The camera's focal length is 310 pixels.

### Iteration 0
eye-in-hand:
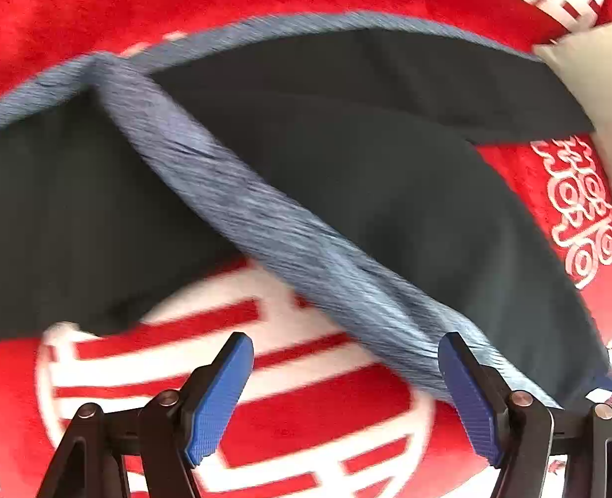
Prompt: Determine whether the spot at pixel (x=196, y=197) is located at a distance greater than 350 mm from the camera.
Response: no


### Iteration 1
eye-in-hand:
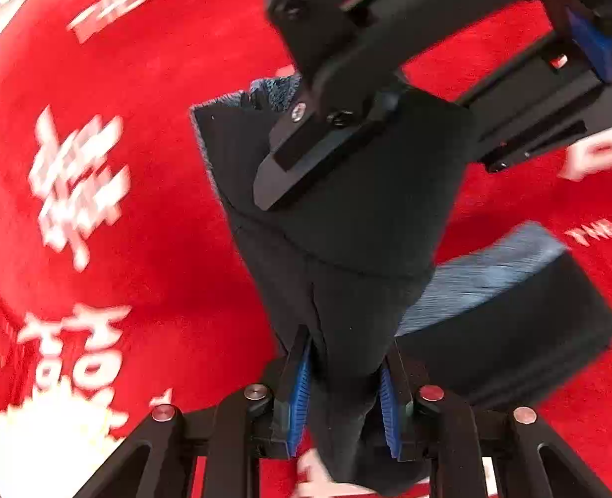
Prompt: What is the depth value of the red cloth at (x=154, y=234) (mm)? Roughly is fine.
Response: 335 mm

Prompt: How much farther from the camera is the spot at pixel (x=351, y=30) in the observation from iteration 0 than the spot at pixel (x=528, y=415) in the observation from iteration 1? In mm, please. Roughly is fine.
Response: 191 mm

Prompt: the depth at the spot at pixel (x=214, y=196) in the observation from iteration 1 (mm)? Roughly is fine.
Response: 312 mm

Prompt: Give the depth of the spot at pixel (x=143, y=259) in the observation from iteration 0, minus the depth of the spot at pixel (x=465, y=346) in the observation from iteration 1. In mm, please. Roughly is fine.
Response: -32 mm

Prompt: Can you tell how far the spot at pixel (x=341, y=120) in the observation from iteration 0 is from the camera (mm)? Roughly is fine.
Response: 190 mm

